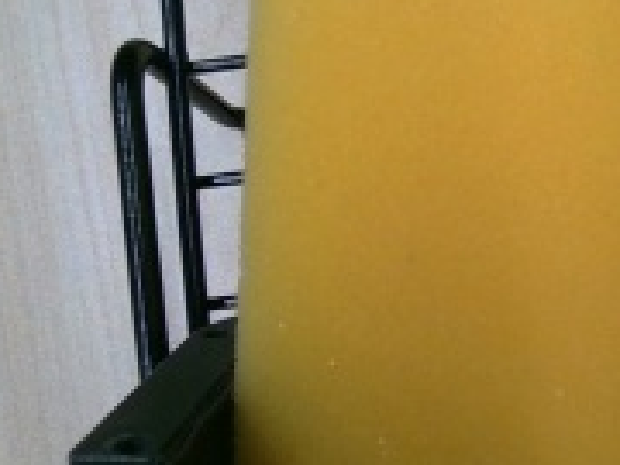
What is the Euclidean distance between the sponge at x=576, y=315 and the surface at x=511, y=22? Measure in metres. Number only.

0.025

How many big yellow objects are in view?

Just one.

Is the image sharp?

No, the image is somewhat soft and blurry.

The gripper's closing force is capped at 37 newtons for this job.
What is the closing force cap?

The closing force is capped at 37 newtons.

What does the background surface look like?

It is a pale surface with a faint wood-like grain.

